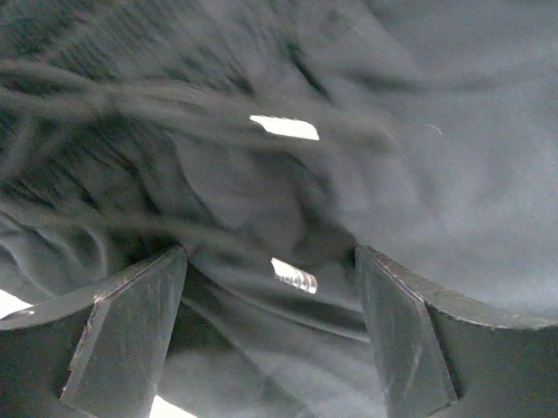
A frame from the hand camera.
1. How far is it from the point at (40, 255) over to the point at (1, 117)?
a. 3cm
b. 5cm
b
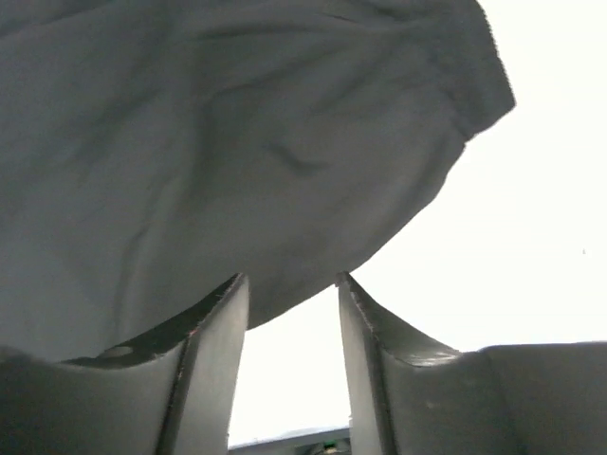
2. How far is it from the point at (0, 193) over to the point at (58, 179)?
a. 41cm
b. 9cm
c. 5cm
d. 20cm
c
